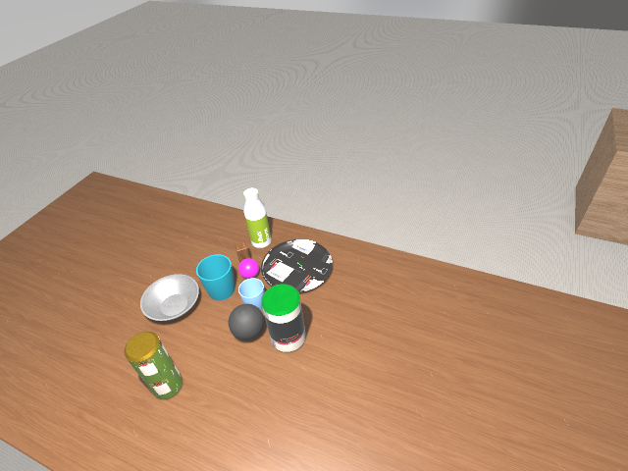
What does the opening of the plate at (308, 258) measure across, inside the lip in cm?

14.8 centimetres

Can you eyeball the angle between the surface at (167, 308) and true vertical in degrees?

89 degrees

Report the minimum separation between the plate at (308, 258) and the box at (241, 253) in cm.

2.6 centimetres

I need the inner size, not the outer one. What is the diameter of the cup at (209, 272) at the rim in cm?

6.4 centimetres

